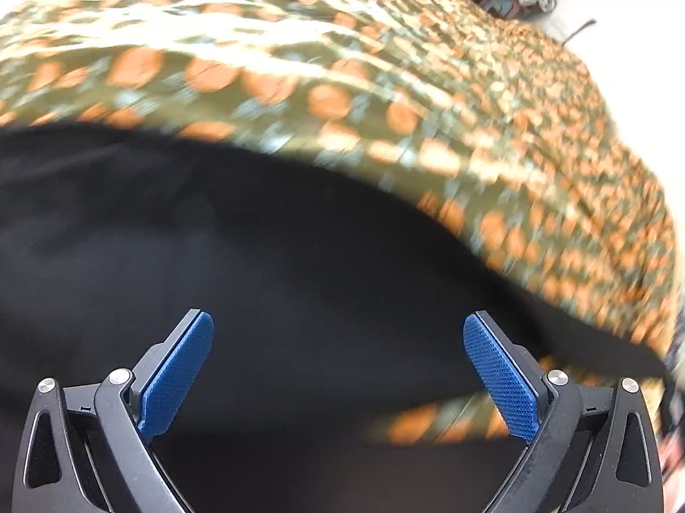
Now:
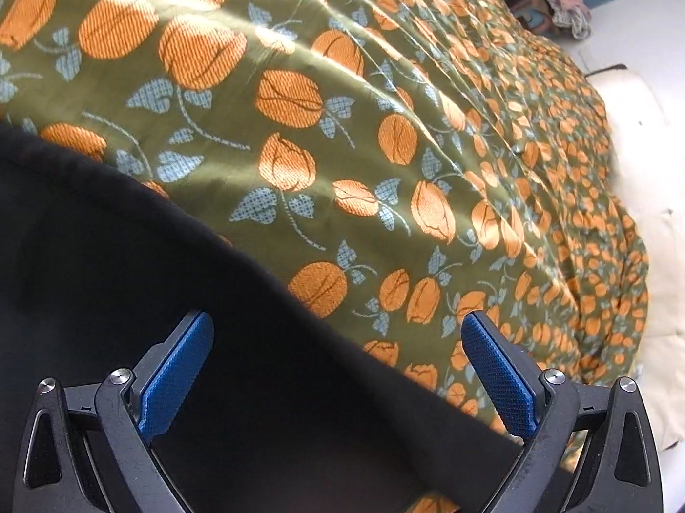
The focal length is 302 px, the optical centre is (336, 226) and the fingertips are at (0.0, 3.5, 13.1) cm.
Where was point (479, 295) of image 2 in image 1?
[497, 218]
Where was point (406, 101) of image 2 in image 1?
[402, 94]
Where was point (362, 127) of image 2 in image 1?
[375, 113]
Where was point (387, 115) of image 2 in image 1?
[389, 104]
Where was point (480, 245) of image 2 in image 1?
[481, 180]
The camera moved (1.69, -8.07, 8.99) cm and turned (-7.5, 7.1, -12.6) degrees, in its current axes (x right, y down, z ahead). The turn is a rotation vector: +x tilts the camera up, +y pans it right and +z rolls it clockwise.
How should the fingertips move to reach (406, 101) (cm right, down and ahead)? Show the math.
In image 1: (402, 94)
Lens distortion: too large to triangulate
Depth by eye ≈ 23.3 cm
Right of the camera ≈ 5.9 cm
Down from the camera ≈ -10.5 cm
From the fingertips = (right, down, depth) - fingertips = (5.9, -10.5, 23.3) - (0.0, 3.5, 13.1) = (5.9, -14.0, 10.2) cm
Would the fingertips close on that exact spot? no
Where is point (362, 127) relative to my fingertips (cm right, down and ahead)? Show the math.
In image 1: (375, 113)
Lens distortion: too large to triangulate
Depth by eye ≈ 19.2 cm
Right of the camera ≈ 1.7 cm
Down from the camera ≈ -6.6 cm
From the fingertips = (right, down, depth) - fingertips = (1.7, -6.6, 19.2) - (0.0, 3.5, 13.1) = (1.7, -10.1, 6.1) cm
Would the fingertips close on that exact spot? no
